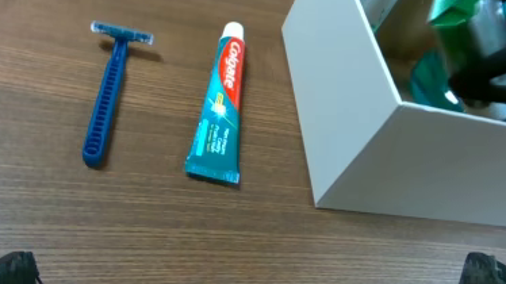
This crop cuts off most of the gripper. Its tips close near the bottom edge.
**Question:** How far does the hand have to reach forward to get level with the box @ <407, 158>? Reply in plain English.
**Answer:** Ignoring sideways offset, the box @ <407, 158> is ahead of the fingertips along the gripper's pointing direction by 5.6 inches.

**Question:** sideways move needed to align with the box @ <407, 158>? Reply in plain English.
**Answer:** With respect to the gripper tips, the lateral displacement of the box @ <407, 158> is 3.5 inches right.

